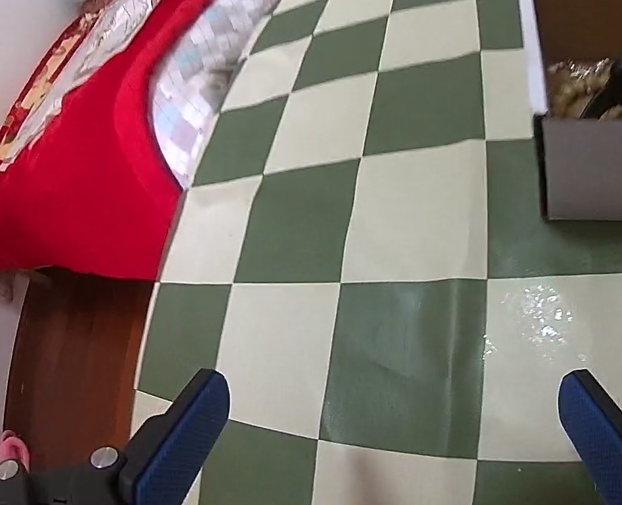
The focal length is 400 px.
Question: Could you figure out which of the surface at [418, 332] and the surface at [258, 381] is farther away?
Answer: the surface at [258, 381]

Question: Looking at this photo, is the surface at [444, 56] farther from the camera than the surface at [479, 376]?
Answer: yes

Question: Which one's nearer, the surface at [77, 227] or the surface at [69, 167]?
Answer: the surface at [69, 167]

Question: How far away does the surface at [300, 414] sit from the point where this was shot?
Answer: ~0.188 m

